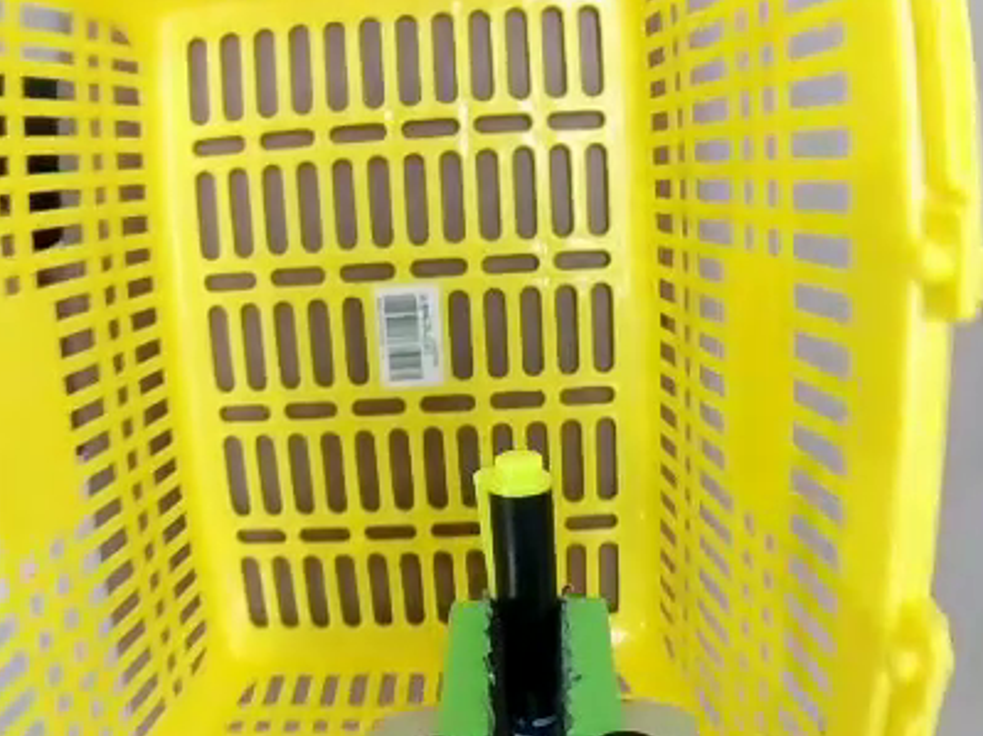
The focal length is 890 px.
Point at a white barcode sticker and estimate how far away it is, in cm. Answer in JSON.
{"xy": [407, 308], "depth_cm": 34.1}
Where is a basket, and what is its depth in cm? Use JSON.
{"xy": [259, 156], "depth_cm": 32.8}
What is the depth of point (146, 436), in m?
0.317
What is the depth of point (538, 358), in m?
0.348
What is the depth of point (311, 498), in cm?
35.9
